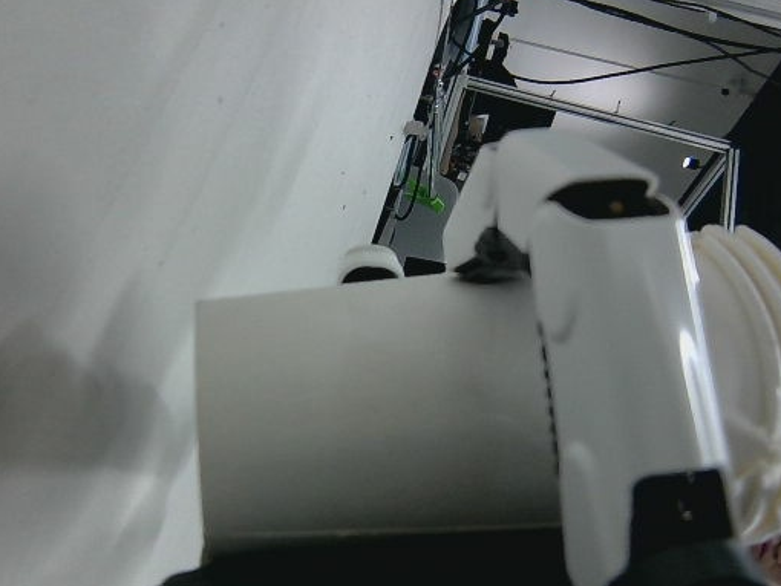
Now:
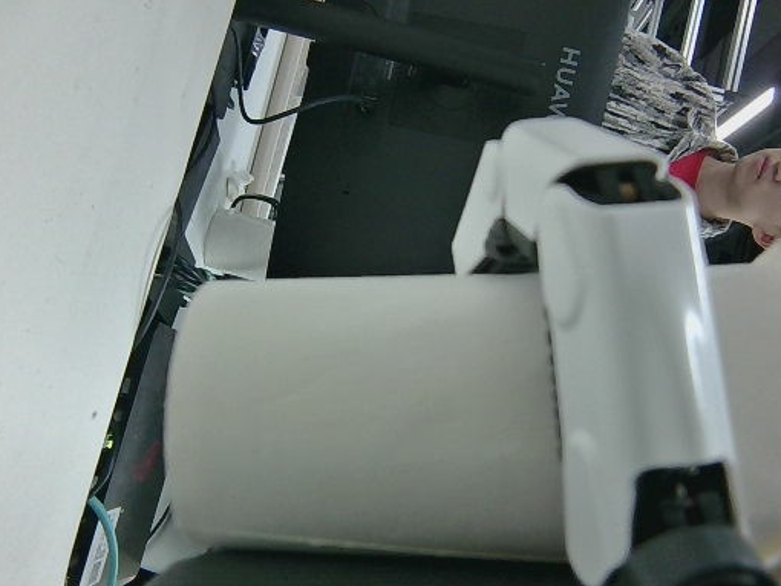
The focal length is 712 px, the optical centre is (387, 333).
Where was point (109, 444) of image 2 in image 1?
out of view
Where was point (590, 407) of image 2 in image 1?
moved
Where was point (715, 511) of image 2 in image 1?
on the gripper
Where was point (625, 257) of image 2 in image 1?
moved
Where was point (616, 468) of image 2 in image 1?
moved
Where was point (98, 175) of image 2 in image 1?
out of view
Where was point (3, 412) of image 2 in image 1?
out of view
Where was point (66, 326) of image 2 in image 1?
out of view
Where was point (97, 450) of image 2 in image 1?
out of view
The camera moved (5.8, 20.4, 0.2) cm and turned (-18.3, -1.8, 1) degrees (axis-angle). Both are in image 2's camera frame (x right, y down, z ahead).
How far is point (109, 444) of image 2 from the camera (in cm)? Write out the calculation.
Match in image 1: out of view, so can't triangulate
Depth ≈ 60.6 cm
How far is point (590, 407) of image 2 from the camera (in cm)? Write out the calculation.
Match in image 1: it moved, so can't triangulate
Depth ≈ 8.5 cm
